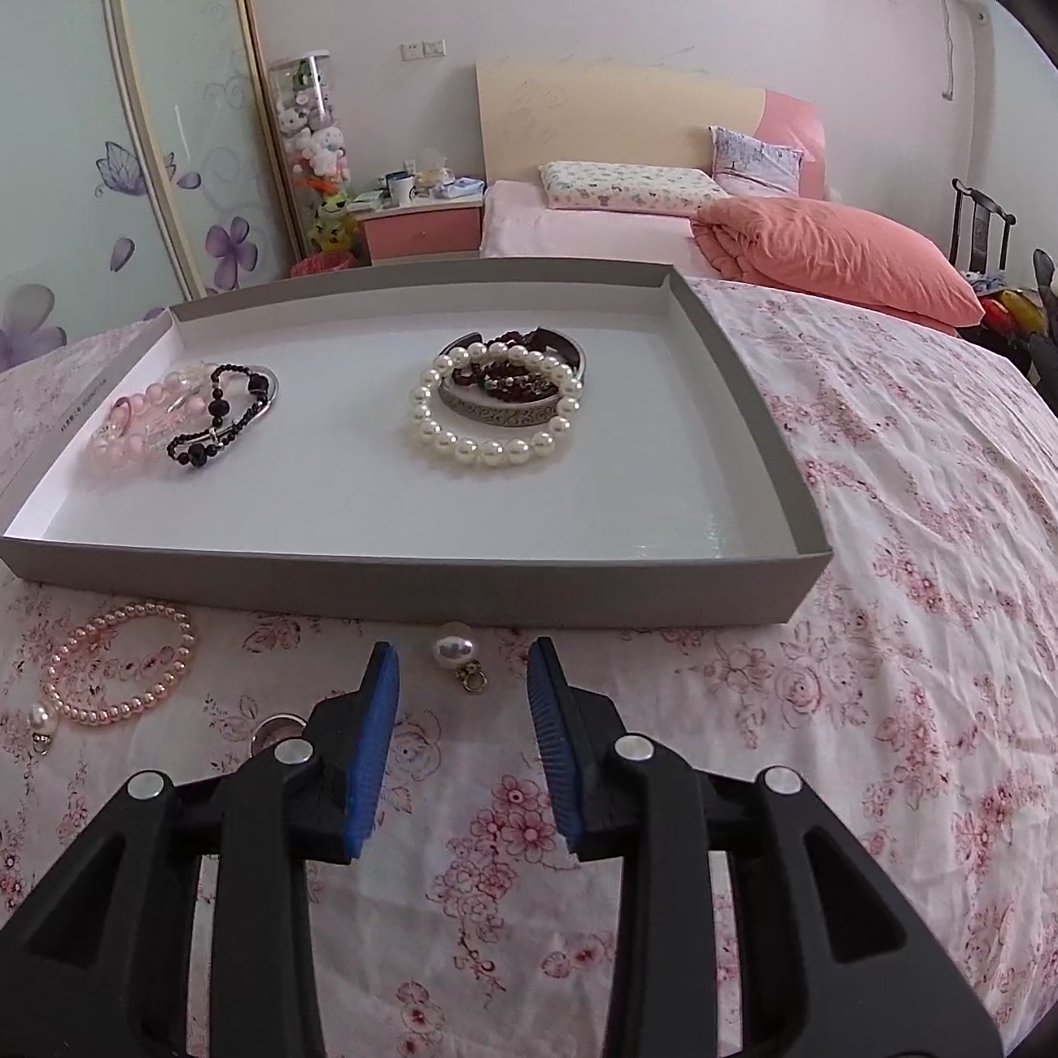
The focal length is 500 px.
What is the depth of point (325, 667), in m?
0.140
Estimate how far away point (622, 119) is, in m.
1.397
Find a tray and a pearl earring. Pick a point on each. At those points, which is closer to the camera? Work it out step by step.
Tray: pixel (675, 512), depth ≈ 16.3 cm
Pearl earring: pixel (453, 644), depth ≈ 13.3 cm
Compare the depths: 13.3 < 16.3
Closer: pearl earring
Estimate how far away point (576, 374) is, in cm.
20.4
